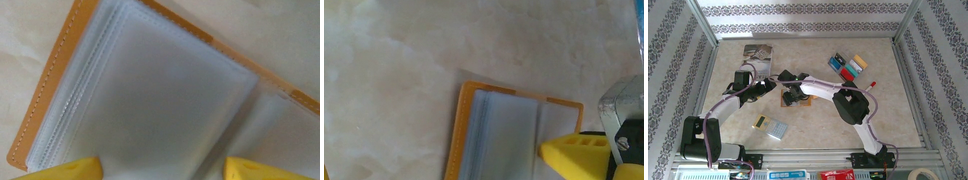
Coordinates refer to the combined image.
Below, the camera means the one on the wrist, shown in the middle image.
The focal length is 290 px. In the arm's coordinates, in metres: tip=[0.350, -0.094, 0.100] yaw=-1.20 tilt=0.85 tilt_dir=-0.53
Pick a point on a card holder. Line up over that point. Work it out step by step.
Card holder: pixel (493, 150)
Spot straight below the gripper: (367, 138)
Offset right in the image ≈ 0.087 m
Offset up in the image ≈ -0.018 m
Image right, in the arm's axes = (cos(yaw), sin(yaw)) = (cos(-1.20), sin(-1.20)) = (0.362, -0.932)
Image up, in the arm's axes = (-sin(yaw), cos(yaw)) = (0.932, 0.362)
Move = offset right × image right + offset up × image up = 0.087 × (0.362, -0.932) + (-0.018) × (0.932, 0.362) = (0.015, -0.088) m
New position = tip + move = (0.350, -0.094) + (0.015, -0.088) = (0.365, -0.182) m
Length of the move = √(0.015² + (-0.088)²) = 0.089 m
Lined up before moving (within 0.02 m)? 0.089 ≥ 0.02, so no
